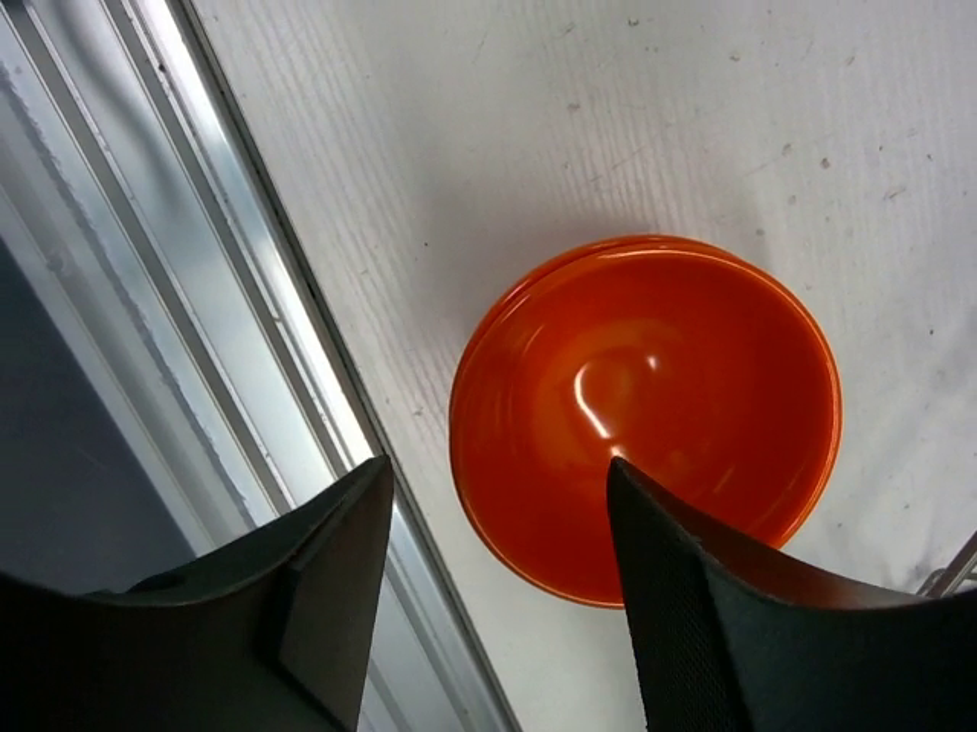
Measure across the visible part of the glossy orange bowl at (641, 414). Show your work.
True size ≈ 10.9 cm
Opposite edges: (454, 482), (827, 341)
Apparent size = √((827 - 454)² + (482 - 341)²) = 399 px
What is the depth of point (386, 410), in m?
0.234
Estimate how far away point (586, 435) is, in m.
0.218
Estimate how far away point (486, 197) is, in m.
0.210
